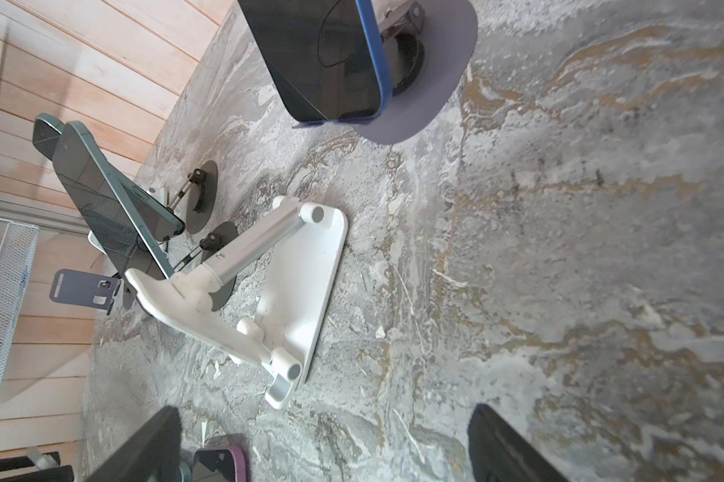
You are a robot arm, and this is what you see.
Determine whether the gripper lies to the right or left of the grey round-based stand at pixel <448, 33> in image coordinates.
left
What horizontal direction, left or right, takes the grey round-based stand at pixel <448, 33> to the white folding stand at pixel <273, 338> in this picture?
left
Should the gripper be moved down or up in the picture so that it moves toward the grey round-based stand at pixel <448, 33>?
up
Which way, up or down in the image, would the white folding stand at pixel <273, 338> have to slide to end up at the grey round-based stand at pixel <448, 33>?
up
